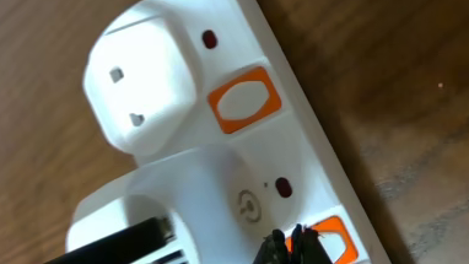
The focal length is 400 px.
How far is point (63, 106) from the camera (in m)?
0.205
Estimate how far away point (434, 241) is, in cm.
13.7
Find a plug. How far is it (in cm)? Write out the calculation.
Position in the image: (140, 85)
Opposite edges: (116, 28), (168, 141)
Span in the image = √((168 − 116)² + (141 − 28)²) = 124 px
True span ≈ 4.6 cm
Depth = focal length × true span / span in the image = 400 × 4.6 / 124 = 14.8 cm
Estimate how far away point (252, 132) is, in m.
0.133
